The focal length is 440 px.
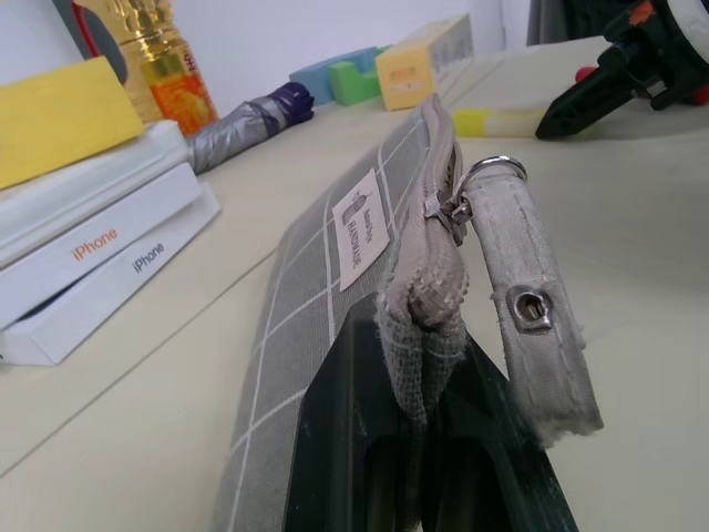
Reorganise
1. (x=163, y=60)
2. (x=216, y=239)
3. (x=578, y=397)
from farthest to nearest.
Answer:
(x=163, y=60), (x=216, y=239), (x=578, y=397)

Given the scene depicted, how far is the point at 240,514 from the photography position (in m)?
0.112

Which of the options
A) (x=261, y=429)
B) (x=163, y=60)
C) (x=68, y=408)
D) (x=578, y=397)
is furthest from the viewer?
(x=163, y=60)

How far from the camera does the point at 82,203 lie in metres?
0.264

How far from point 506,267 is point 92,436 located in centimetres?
19.0

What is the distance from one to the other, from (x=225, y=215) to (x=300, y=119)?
0.246m

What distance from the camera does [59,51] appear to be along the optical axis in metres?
0.563

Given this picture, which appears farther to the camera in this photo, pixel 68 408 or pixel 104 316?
pixel 104 316

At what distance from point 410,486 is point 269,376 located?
0.087m

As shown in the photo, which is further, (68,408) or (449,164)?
(68,408)

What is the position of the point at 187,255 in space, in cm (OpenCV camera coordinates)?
(-11.9, -0.9, 31.5)

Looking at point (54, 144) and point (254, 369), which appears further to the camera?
point (54, 144)

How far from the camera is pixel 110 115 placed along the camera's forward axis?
27.5 centimetres

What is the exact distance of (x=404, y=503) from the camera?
0.065 meters

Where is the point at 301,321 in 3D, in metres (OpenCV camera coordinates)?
(-0.018, 0.018, 0.150)

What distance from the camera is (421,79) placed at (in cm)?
46.4

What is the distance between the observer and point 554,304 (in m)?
0.063

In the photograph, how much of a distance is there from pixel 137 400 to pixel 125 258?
0.402 ft

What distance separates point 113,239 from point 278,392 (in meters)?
0.204

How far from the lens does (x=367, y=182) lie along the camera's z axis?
0.169 m

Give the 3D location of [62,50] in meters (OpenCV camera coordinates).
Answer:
(-0.377, -0.281, 0.563)

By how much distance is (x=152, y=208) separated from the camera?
0.987 feet

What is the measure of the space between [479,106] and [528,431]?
412 millimetres
